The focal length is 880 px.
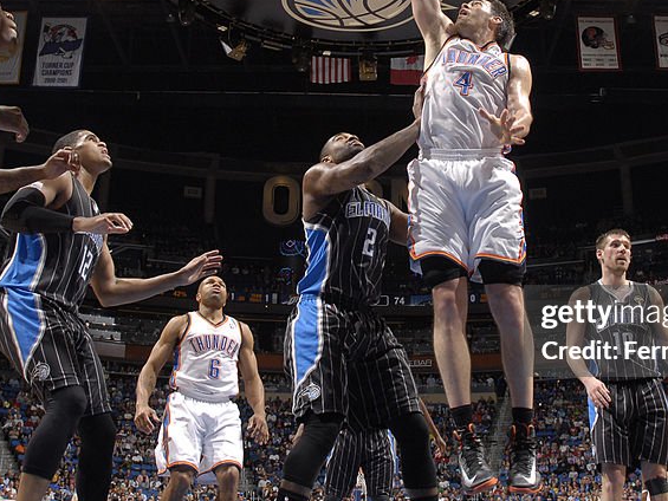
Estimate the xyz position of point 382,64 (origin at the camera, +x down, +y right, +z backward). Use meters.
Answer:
(-2.94, 0.77, -13.74)

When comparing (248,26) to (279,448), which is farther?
(279,448)

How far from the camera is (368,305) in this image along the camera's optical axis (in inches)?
188

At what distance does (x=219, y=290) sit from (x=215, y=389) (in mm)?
838

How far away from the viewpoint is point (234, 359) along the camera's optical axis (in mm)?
7824

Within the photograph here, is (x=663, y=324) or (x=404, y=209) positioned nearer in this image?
(x=663, y=324)

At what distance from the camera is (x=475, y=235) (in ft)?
14.2

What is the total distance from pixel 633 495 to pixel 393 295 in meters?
13.8

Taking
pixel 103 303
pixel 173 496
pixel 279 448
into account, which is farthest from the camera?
pixel 279 448

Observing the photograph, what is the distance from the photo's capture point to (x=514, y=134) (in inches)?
162

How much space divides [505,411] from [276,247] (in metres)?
10.8

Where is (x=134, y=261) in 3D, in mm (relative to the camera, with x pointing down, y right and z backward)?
(359, -6880, -31262)

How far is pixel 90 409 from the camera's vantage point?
487cm

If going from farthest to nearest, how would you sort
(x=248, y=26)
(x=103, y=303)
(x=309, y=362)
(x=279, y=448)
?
(x=279, y=448) → (x=248, y=26) → (x=103, y=303) → (x=309, y=362)

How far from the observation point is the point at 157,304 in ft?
107

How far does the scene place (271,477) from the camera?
25140 millimetres

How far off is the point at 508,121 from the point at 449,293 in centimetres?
89

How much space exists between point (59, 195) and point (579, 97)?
20641 millimetres

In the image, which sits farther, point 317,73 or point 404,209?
point 404,209

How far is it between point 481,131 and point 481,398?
25.9m

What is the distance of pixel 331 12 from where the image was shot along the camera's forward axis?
38.8 ft

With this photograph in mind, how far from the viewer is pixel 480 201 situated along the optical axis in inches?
172

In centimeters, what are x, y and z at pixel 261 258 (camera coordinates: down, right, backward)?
(27, -266, -3335)
